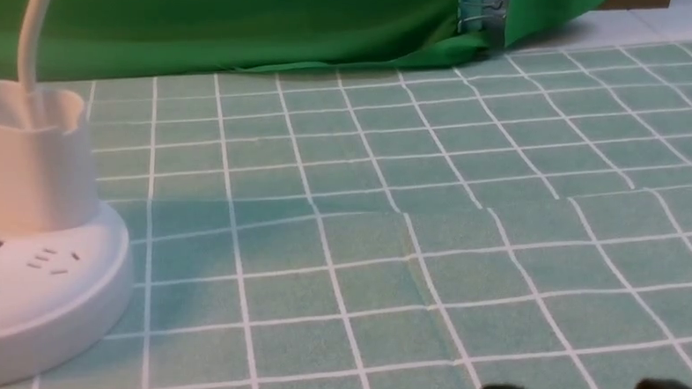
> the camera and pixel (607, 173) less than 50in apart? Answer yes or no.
Yes
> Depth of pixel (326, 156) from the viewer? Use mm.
529mm
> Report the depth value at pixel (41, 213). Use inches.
15.1in
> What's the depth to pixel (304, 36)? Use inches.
25.4in
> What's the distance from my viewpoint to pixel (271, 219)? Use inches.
18.1in
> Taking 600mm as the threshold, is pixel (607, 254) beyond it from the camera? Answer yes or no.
No
